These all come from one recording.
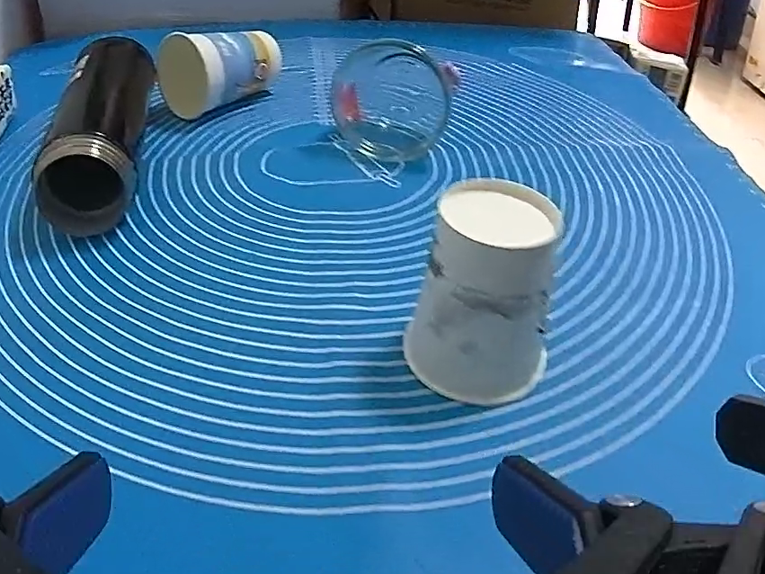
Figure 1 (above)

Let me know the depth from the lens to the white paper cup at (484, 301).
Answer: 263 millimetres.
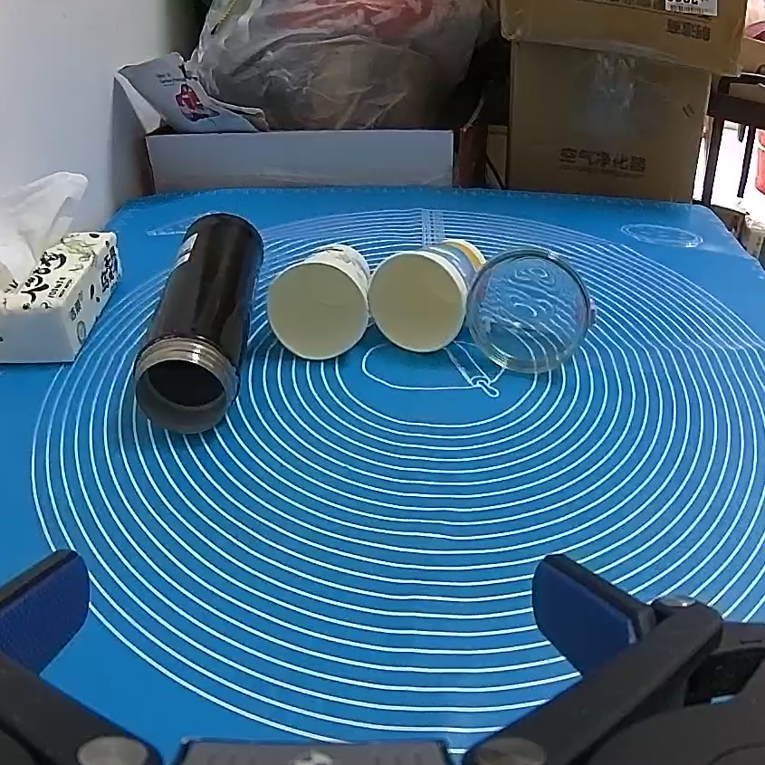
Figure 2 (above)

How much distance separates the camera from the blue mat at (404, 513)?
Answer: 355 millimetres.
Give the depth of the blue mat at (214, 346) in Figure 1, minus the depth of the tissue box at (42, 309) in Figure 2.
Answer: -140 millimetres.
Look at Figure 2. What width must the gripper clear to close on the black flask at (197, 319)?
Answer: 61 millimetres.
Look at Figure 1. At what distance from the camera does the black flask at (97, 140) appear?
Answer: 365 millimetres.
